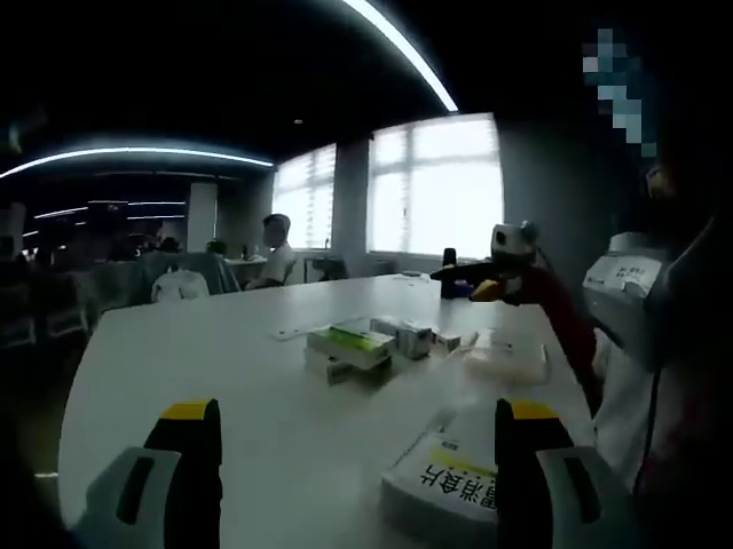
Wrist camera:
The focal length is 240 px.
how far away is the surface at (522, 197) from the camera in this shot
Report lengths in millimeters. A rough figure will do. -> 1947 mm.
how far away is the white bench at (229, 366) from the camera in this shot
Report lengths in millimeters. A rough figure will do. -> 354 mm.
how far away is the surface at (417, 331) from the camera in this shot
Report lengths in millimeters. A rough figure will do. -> 433 mm.
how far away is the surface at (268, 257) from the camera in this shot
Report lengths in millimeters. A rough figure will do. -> 1896 mm.
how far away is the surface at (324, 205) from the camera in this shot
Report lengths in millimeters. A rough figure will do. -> 3661 mm.
